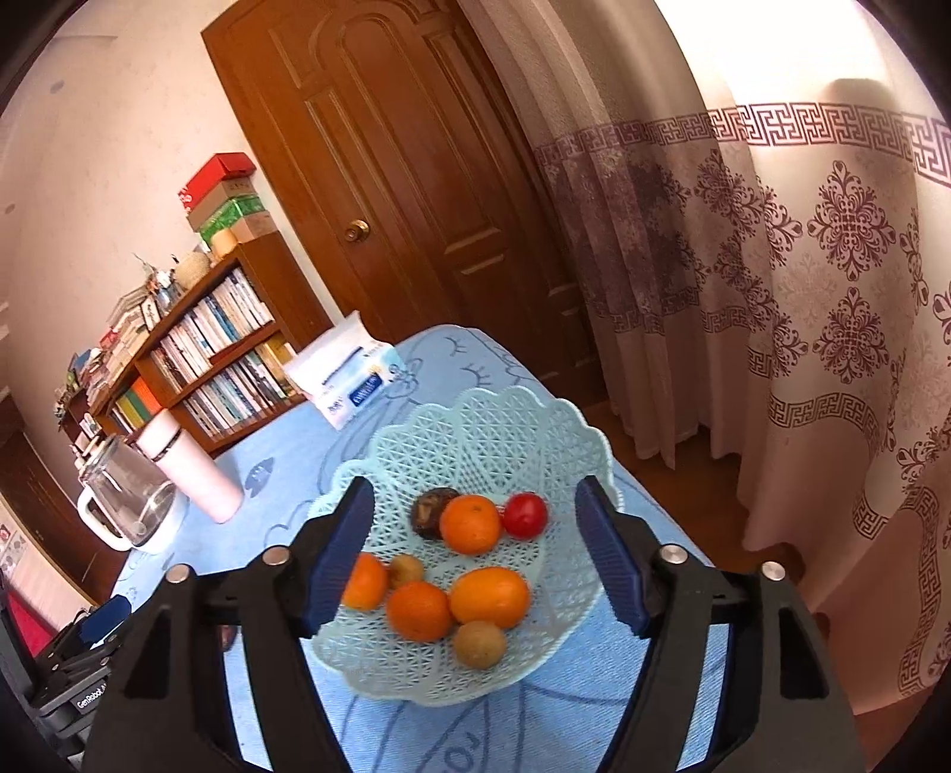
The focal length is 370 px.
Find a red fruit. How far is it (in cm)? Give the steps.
Location: (526, 511)
Edges: (502, 516), (548, 516)
Span in pixels = 548 − 502 = 46 px
Real span ≈ 2.8 cm
Depth = focal length × real span ÷ span in pixels = 370 × 2.8 ÷ 46 = 22.5 cm
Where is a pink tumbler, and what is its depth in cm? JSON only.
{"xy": [163, 441], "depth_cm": 32.2}
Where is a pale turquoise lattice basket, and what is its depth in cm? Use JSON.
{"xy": [493, 446], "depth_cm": 26.9}
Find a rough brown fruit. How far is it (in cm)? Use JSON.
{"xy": [476, 643], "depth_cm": 13.7}
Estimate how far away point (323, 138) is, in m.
0.87
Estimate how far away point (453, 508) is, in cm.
21.7
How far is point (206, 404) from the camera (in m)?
1.21
